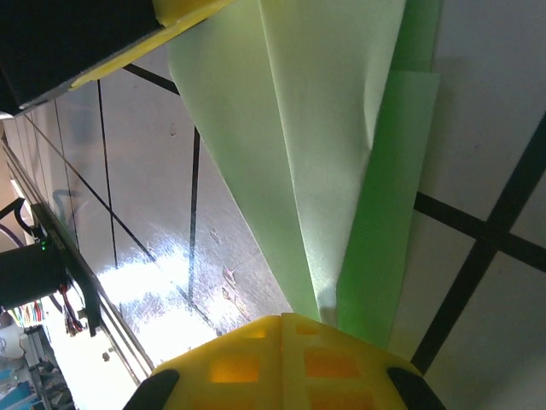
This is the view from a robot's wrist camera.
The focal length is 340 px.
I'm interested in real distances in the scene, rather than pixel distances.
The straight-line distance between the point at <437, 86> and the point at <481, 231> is 3 centimeters.
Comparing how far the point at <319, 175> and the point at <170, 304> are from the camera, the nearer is the point at <319, 175>.
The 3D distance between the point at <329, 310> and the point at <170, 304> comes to 13 centimeters.
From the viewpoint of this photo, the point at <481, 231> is 6 centimeters away.
